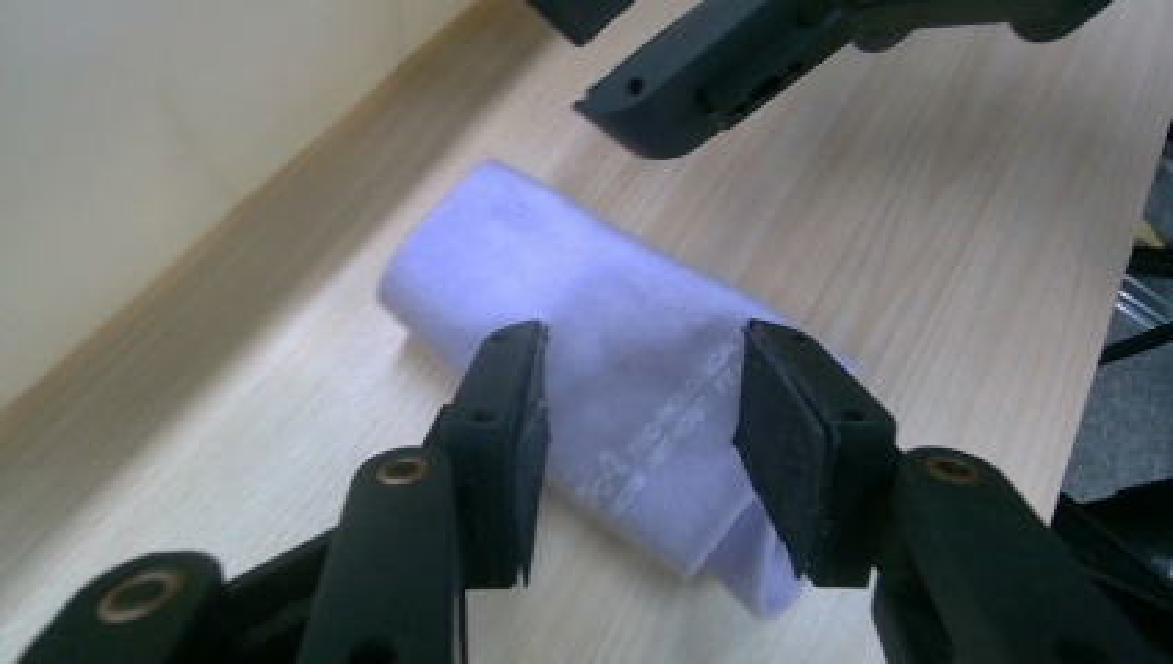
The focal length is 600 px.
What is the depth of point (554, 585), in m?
0.133
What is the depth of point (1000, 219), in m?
0.194
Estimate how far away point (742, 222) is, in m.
0.173
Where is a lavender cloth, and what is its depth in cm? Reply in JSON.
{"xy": [510, 258], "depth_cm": 9.8}
